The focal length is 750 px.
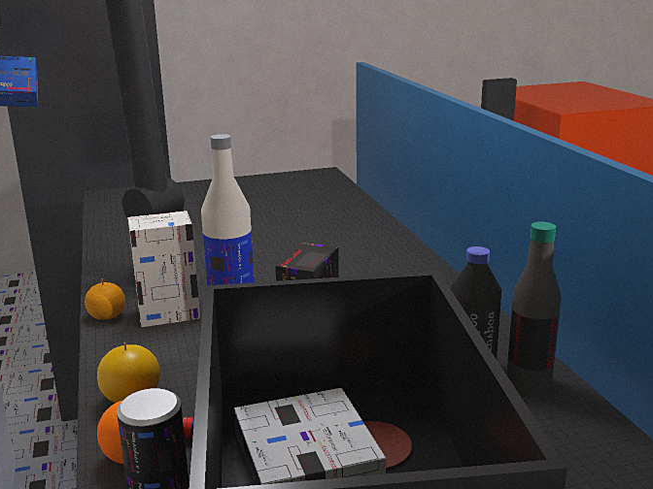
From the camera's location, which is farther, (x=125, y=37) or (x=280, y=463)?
(x=125, y=37)

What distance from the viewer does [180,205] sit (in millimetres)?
1338

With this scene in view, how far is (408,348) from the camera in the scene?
1.00 m

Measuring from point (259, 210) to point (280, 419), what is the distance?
908mm

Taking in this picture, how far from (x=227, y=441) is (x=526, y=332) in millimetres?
403

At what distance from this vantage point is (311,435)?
85.8 cm

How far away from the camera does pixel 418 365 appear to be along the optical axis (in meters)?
1.01

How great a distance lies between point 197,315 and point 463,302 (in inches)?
17.89

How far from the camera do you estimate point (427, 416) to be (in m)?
0.96

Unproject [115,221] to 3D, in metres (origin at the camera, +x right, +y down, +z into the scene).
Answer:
(-0.475, -0.051, 1.685)

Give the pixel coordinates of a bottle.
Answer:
[226, 222]

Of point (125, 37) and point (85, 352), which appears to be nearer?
point (85, 352)

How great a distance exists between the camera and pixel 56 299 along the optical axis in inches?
85.36

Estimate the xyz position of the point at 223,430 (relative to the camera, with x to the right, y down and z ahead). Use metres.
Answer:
(-0.129, 0.232, 0.940)

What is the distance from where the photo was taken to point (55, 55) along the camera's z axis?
194.2cm

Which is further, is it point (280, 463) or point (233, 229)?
point (233, 229)

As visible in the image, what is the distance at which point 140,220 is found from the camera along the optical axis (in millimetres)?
1187

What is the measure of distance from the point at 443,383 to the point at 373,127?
1101 millimetres
